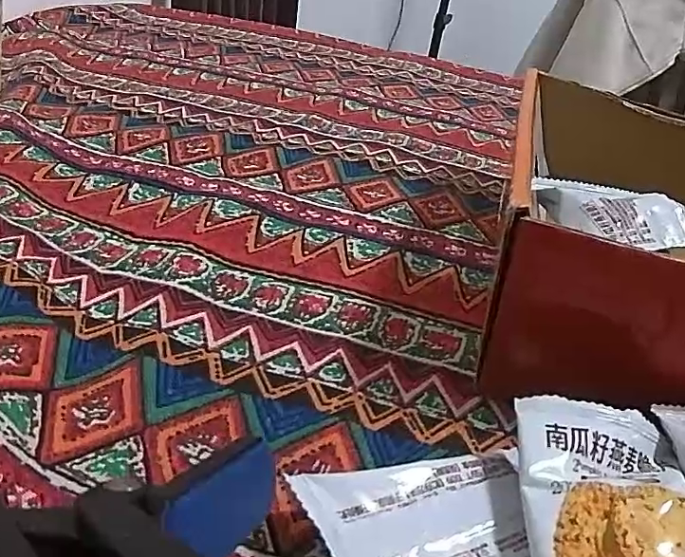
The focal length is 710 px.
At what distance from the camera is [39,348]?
22.7 cm

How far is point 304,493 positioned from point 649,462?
101 millimetres

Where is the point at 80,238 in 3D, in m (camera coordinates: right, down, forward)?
(-0.118, -0.017, 0.300)

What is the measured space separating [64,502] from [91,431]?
1.16 inches

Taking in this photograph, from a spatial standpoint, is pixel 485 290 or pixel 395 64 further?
pixel 395 64

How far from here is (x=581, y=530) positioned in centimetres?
16.2

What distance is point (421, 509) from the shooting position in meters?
0.18

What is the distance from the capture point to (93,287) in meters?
0.27

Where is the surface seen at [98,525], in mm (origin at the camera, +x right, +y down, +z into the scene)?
(-34, 32, 88)

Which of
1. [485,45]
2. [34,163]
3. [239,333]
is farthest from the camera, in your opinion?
[485,45]

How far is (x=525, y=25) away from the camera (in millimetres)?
1763

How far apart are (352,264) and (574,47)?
0.95 meters

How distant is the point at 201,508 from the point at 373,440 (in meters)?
0.11

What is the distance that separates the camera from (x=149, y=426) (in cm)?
21.1

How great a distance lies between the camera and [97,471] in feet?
0.63

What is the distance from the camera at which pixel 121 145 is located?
394 mm

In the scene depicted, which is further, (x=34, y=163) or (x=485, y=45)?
(x=485, y=45)

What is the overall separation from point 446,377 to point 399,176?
0.18 meters

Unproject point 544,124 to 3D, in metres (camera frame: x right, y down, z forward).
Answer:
(0.119, -0.093, 0.408)

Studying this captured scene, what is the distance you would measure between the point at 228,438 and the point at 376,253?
0.444 feet

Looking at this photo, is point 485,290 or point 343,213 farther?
point 343,213

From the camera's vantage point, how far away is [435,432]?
22.5 cm

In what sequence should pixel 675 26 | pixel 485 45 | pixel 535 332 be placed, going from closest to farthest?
pixel 535 332 → pixel 675 26 → pixel 485 45
